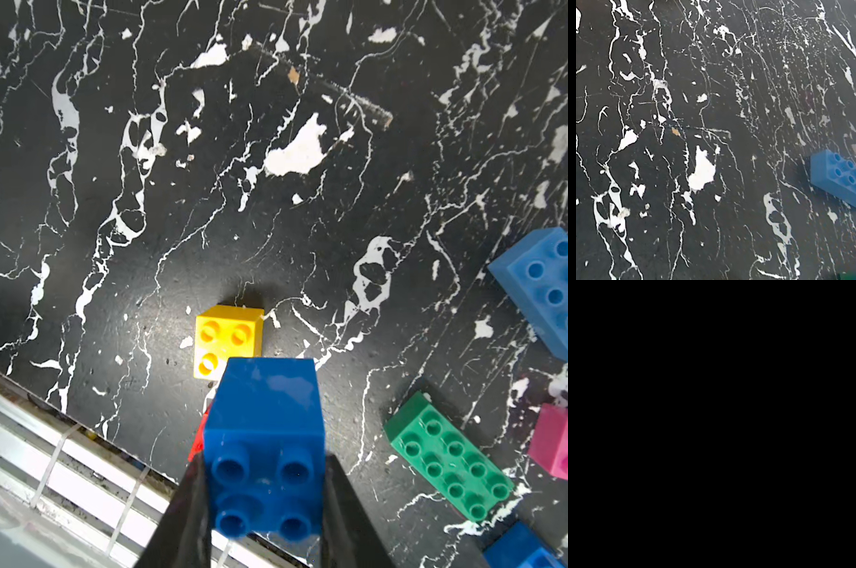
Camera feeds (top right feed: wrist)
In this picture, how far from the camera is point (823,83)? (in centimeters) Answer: Close to 46.5 cm.
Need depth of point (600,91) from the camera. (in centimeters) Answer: Somewhere near 26.6 cm.
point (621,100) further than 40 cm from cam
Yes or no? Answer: No
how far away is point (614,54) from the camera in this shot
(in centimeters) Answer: Estimated at 29.1 cm.
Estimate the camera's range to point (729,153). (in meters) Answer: Estimated at 0.328 m.
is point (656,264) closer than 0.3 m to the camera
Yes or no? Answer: Yes
